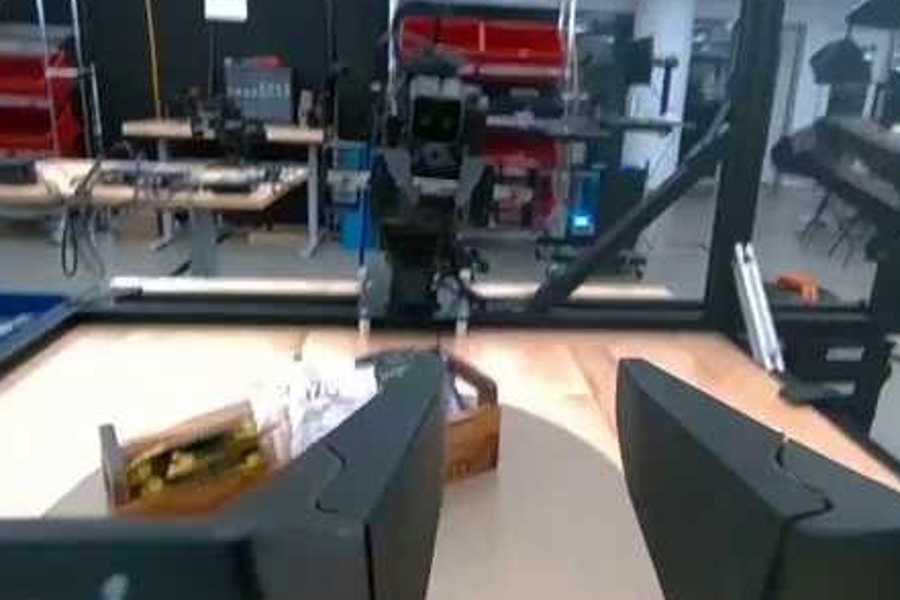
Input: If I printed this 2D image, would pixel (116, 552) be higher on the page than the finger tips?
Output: No
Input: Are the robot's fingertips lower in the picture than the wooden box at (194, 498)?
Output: No
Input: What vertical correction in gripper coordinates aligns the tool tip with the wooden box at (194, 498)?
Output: Down by 17.3 centimetres
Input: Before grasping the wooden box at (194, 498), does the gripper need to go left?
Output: Yes
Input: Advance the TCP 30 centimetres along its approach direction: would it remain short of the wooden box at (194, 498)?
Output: No
